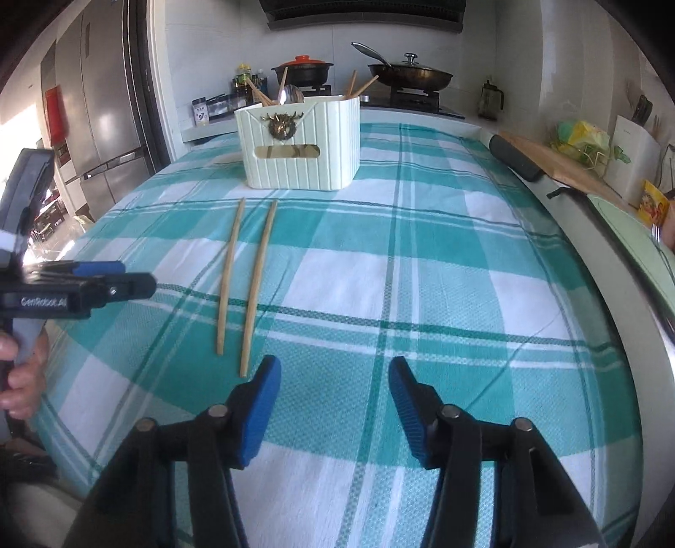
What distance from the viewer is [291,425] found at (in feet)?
0.436

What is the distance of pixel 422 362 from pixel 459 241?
0.498 feet

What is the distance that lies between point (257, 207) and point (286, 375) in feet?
0.753

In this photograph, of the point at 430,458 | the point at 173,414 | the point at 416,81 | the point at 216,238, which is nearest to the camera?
the point at 430,458

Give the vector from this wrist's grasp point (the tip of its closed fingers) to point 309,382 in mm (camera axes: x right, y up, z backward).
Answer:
(-16, -20, -23)

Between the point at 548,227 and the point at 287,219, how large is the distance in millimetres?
356

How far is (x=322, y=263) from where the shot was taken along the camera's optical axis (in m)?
0.229

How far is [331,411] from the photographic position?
0.456 ft

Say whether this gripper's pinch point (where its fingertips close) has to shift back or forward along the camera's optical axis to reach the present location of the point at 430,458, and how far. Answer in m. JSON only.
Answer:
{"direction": "back", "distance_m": 0.069}

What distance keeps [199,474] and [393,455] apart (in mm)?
107

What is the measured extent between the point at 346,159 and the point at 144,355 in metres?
0.317

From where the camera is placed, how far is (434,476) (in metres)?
0.106

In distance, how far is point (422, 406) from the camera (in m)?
0.075

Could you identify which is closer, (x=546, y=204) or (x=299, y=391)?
(x=299, y=391)

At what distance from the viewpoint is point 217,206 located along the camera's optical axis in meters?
0.324

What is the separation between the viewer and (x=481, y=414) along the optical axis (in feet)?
0.420

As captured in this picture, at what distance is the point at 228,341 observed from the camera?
0.174 metres

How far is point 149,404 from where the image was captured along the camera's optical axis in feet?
0.444

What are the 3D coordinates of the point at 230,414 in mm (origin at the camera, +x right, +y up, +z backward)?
(-32, -39, -71)

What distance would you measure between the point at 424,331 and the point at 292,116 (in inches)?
11.02

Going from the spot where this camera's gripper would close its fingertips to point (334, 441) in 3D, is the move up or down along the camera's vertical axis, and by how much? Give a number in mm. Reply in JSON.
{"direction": "down", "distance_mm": 46}

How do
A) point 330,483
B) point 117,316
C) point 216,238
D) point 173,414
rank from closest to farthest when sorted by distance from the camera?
1. point 330,483
2. point 173,414
3. point 117,316
4. point 216,238

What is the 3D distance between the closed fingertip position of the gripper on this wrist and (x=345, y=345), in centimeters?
4.2

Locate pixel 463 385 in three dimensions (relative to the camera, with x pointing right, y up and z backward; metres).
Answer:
(0.083, -0.060, -0.143)

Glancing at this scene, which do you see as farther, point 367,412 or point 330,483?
point 367,412

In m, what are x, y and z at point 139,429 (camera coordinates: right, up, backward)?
(-0.061, -0.044, -0.056)
